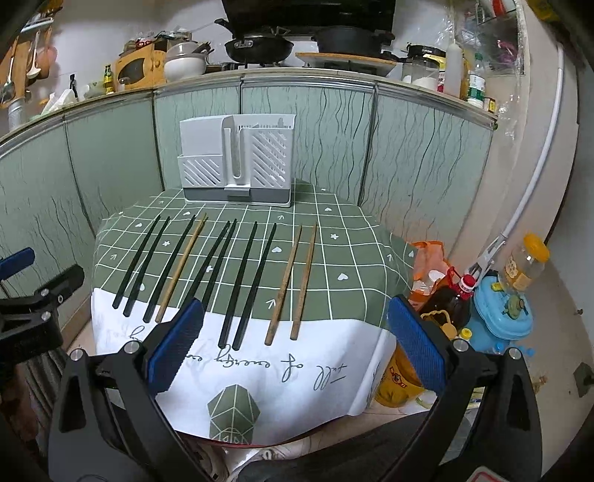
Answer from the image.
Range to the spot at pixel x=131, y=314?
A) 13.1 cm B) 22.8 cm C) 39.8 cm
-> B)
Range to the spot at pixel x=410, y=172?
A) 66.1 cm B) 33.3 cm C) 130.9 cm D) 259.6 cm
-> A)
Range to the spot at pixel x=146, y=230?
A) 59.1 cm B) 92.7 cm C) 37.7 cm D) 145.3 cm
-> C)
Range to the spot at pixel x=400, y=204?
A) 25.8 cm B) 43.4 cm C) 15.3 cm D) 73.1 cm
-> D)
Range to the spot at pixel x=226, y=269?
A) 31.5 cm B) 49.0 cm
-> A)
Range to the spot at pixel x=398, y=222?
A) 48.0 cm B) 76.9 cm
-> B)
